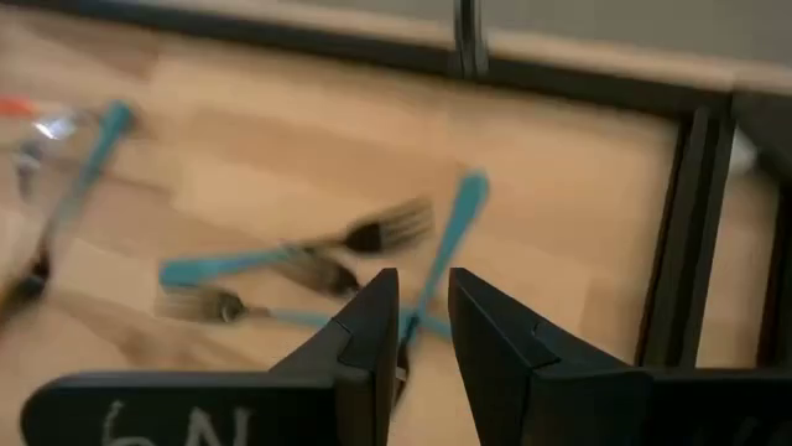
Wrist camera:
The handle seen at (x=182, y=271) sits 238 millimeters from the gripper's fingertips.
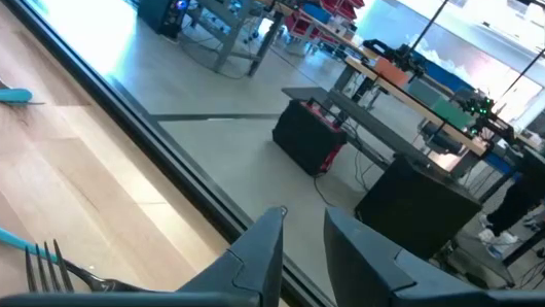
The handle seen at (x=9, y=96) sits 357 millimeters from the gripper's fingertips.
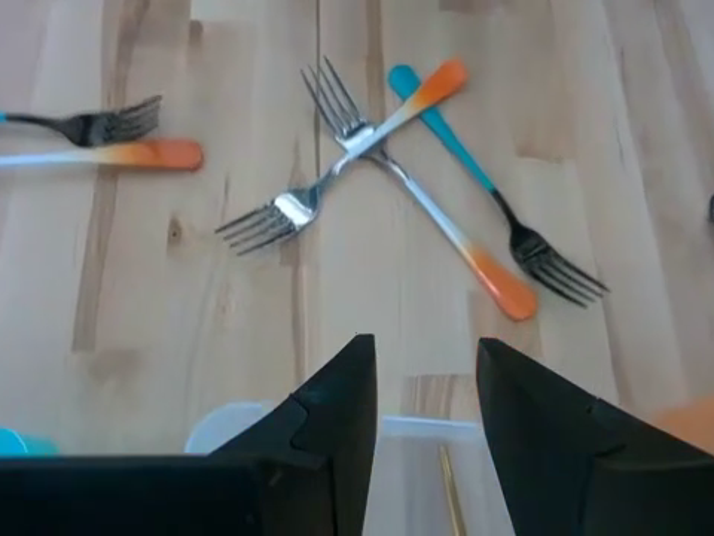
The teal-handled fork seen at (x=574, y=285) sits 220 millimeters from the gripper's fingertips.
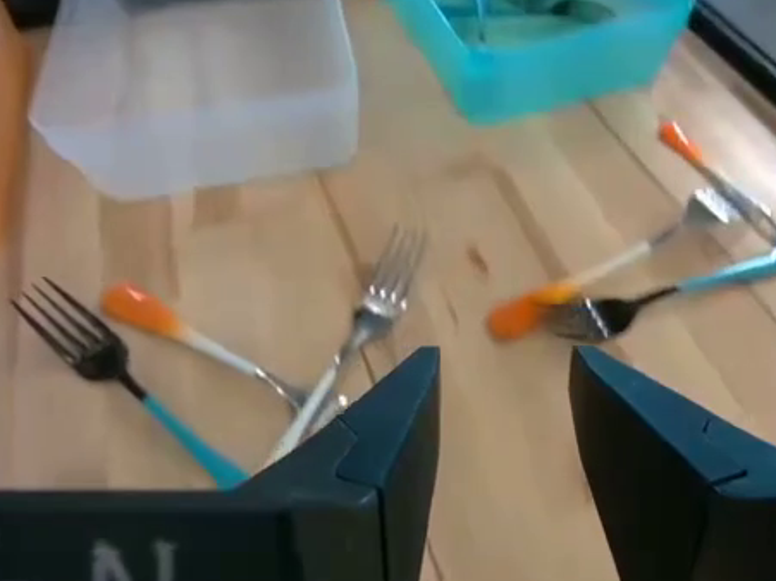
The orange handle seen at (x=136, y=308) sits 287 millimeters from the gripper's fingertips.
